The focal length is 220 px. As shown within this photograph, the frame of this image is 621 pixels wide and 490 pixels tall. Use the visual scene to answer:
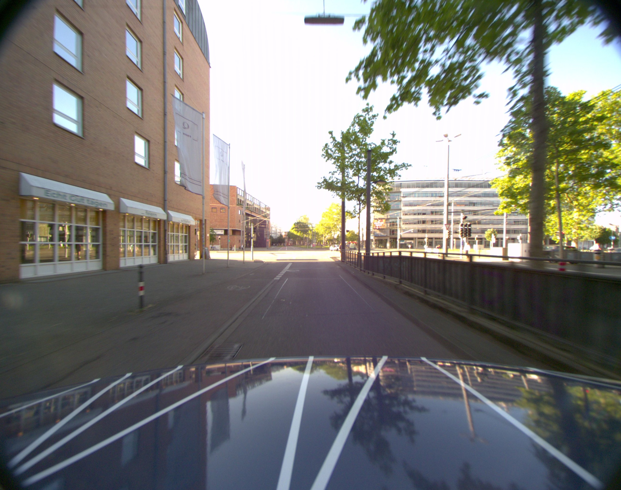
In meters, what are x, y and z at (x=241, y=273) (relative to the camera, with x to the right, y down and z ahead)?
(-4.08, 1.50, 12.72)

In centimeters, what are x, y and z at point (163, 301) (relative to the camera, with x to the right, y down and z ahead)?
(-422, 154, 622)

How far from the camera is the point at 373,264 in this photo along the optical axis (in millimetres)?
8954

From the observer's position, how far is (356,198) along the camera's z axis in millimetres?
15049

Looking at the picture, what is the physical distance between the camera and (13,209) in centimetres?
721

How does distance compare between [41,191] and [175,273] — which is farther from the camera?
[175,273]

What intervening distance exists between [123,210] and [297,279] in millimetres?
9632

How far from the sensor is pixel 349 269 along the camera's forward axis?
1304 centimetres

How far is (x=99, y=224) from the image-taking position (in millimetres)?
10409

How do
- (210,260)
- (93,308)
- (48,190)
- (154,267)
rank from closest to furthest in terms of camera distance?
1. (93,308)
2. (48,190)
3. (154,267)
4. (210,260)

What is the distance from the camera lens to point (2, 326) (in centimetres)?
415

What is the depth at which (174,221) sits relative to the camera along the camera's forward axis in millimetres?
15398

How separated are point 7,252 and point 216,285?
642cm

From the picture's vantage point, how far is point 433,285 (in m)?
4.55

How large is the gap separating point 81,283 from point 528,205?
87.2ft

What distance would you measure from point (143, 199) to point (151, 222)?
1.69m

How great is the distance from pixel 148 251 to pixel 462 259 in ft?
84.8

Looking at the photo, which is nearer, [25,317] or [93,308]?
[25,317]

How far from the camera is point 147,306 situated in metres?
5.73

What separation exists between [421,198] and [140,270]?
84422 millimetres

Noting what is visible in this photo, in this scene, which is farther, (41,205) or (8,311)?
(41,205)

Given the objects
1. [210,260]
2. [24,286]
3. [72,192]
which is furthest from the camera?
[210,260]

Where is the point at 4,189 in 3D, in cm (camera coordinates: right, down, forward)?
(-987, -187, 700)
